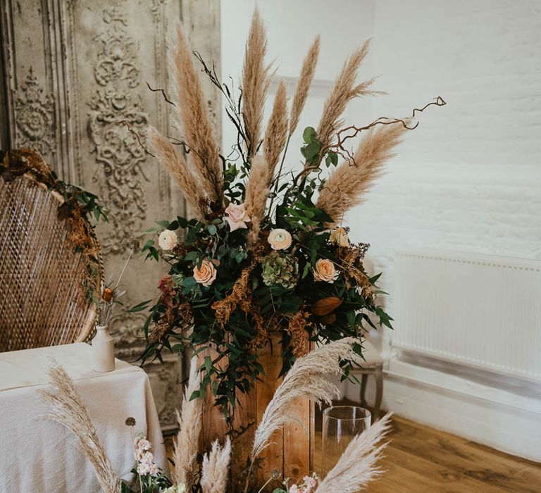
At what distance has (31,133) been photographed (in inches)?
120

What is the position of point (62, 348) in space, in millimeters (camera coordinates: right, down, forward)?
(-645, 315, 2113)

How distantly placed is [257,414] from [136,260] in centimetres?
166

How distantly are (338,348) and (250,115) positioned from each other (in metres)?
0.71

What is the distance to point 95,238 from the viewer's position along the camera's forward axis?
8.37 ft

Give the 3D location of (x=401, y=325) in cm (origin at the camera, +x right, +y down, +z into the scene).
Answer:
(72, 44, 378)

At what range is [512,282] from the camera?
3254 mm

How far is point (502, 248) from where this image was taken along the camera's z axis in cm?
341

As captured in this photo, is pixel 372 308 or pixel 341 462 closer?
pixel 341 462

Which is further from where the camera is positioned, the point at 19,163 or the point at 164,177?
the point at 164,177

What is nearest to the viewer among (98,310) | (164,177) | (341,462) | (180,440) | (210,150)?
(341,462)

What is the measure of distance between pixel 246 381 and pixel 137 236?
5.52 feet

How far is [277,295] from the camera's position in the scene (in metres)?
1.76

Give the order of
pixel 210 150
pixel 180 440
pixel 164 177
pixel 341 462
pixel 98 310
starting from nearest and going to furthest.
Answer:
pixel 341 462 < pixel 180 440 < pixel 210 150 < pixel 98 310 < pixel 164 177

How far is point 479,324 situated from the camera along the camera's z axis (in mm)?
3416

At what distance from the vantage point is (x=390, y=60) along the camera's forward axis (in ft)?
13.0

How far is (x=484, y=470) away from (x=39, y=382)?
221 cm

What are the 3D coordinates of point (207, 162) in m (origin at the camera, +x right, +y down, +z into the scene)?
(-0.17, -0.22, 1.80)

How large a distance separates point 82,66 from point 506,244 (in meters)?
2.21

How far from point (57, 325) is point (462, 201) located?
2.15 meters

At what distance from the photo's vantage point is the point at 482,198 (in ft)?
11.4

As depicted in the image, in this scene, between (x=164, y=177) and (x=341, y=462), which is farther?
(x=164, y=177)

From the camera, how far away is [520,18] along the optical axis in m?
3.28
